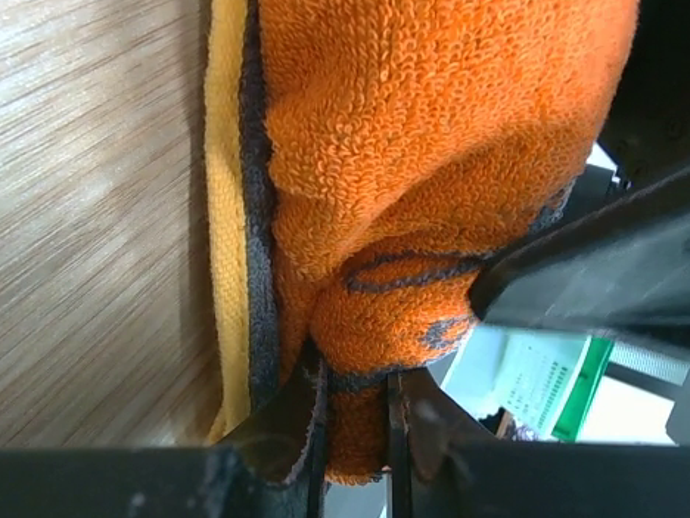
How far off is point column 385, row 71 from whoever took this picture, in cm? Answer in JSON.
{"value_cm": 8.2}
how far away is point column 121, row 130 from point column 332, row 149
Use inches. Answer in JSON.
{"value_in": 1.2}
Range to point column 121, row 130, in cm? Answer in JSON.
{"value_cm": 8.3}
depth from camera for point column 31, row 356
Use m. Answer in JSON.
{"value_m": 0.081}
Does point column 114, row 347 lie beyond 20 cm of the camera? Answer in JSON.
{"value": false}
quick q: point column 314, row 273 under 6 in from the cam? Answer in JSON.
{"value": true}
